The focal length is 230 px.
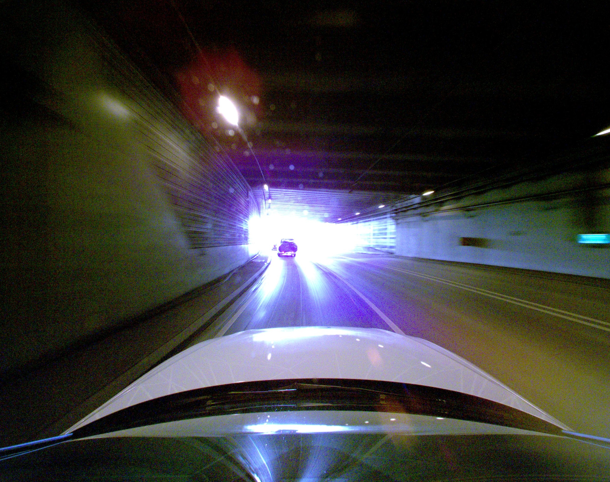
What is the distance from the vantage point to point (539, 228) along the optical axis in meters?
9.75

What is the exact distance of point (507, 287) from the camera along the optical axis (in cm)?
673

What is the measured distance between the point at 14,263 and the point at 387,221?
26.5m

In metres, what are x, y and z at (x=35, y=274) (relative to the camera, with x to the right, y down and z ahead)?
(-3.26, 0.41, 2.72)

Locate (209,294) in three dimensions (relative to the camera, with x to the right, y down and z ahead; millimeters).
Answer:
(-2730, 1490, 6245)

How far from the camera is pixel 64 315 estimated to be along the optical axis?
3.04 meters

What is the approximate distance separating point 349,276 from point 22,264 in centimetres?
859

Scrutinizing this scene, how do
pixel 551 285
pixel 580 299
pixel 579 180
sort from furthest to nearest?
pixel 579 180
pixel 551 285
pixel 580 299

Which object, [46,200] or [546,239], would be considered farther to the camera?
[546,239]

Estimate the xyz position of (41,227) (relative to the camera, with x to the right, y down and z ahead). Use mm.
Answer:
(-3242, -143, 2760)

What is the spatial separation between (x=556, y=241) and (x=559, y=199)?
164 centimetres

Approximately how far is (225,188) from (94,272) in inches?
274

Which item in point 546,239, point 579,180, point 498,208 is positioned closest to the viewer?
point 579,180

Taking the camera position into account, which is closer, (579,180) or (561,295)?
(561,295)

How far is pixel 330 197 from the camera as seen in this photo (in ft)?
65.9

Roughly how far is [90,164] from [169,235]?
2.29 metres

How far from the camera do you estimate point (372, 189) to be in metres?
15.7

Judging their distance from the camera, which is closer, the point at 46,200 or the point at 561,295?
the point at 46,200

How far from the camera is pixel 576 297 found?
545 centimetres

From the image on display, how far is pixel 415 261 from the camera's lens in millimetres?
15212

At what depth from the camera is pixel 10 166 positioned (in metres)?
2.49

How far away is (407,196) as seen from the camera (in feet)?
62.1

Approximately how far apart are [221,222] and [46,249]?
655 cm
